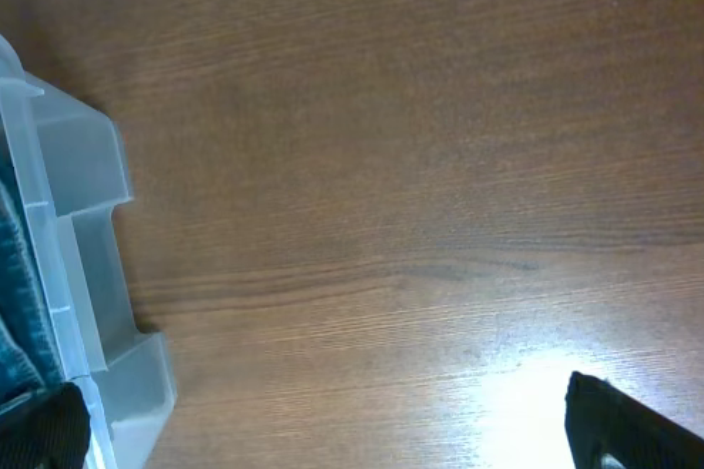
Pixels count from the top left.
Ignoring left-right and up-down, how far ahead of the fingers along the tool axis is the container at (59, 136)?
17.5cm
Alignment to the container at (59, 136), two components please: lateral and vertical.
left by 13.4cm; up by 1.9cm
